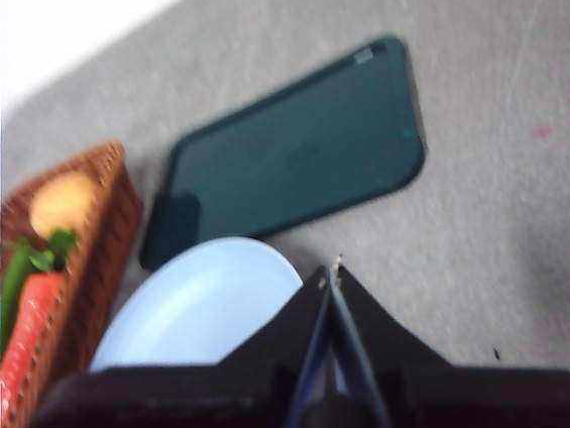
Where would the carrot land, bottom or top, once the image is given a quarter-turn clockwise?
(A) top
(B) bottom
A
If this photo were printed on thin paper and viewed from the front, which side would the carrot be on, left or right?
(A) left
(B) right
A
